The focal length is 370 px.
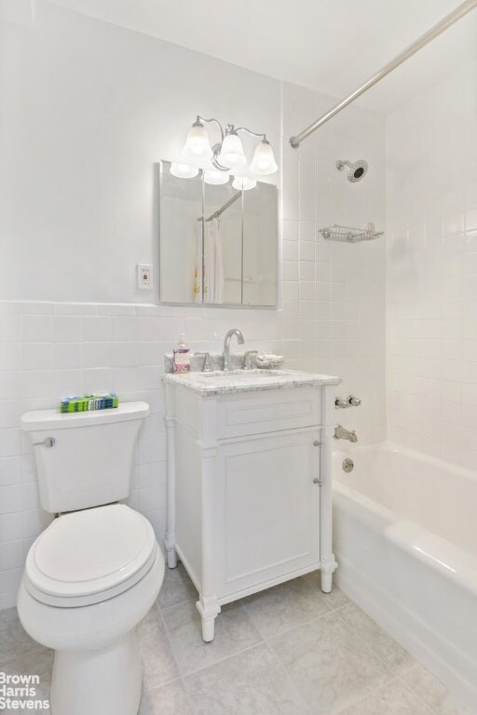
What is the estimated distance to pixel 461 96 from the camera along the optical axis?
1.81m

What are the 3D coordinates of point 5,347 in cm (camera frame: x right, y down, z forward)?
(-87, -4, 137)

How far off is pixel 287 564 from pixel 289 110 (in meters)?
2.14

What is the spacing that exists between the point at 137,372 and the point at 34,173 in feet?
2.83

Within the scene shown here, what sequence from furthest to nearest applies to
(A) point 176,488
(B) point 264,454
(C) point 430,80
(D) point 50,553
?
(C) point 430,80 > (A) point 176,488 > (B) point 264,454 > (D) point 50,553

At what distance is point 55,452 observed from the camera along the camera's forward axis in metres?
1.29

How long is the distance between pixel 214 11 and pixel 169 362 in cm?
145

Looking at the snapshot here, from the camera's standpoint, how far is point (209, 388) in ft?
3.91

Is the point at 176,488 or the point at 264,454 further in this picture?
the point at 176,488

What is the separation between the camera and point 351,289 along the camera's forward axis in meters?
2.13

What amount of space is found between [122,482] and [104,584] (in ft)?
1.79

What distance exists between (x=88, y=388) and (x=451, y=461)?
181 cm

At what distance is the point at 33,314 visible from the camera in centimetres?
140

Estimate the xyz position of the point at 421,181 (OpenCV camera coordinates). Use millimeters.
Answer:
(1005, -969, 2012)

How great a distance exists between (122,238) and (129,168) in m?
0.30

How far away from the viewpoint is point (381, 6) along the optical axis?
4.83ft

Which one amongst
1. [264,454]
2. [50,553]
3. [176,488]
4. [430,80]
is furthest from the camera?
[430,80]

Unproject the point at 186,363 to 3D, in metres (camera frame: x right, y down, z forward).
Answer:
(-0.23, 0.03, 1.61)

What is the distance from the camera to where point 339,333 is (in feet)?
6.89

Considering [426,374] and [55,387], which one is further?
[426,374]

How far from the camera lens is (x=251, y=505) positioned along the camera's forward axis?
131 cm

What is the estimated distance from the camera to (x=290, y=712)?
3.36 feet

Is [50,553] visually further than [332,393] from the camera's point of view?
No
